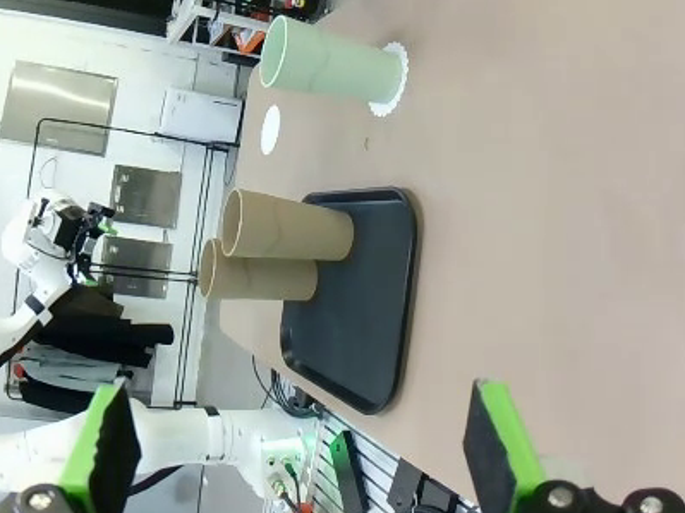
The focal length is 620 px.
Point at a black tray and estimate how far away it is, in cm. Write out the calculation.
Position in the image: (342, 338)
Endpoints: (337, 397), (359, 191)
Span in pixels = √((359 − 337)² + (397 − 191)²) = 207 px
Physical span ≈ 26.7 cm
Depth = focal length × physical span ÷ span in pixels = 620 × 26.7 ÷ 207 = 80.0 cm
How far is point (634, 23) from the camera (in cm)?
39.7
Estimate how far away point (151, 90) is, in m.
4.600
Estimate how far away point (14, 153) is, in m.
4.293
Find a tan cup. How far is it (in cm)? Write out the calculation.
Position in the image: (261, 223)
Endpoints: (222, 222), (353, 228)
Span in pixels = √((353 − 222)² + (228 − 222)²) = 131 px
Physical span ≈ 17.0 cm
Depth = focal length × physical span ÷ span in pixels = 620 × 17.0 ÷ 131 = 80.5 cm
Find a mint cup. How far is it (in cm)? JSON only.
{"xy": [304, 59], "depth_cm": 67.6}
